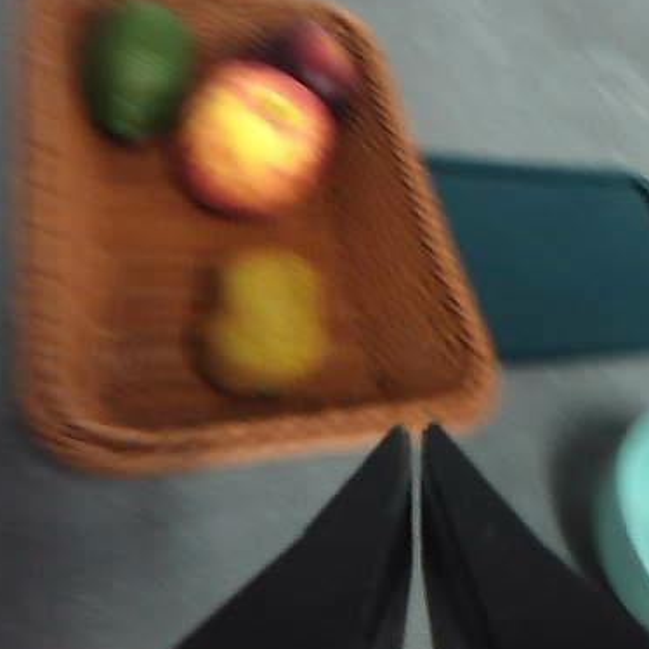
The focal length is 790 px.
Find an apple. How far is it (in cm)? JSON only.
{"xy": [255, 136], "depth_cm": 37.4}
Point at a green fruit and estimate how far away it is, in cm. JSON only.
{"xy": [139, 49], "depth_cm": 38.9}
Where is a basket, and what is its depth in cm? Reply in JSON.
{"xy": [117, 249], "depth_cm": 37.8}
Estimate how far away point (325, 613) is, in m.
0.074
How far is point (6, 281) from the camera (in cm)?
35.6
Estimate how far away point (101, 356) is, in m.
0.342
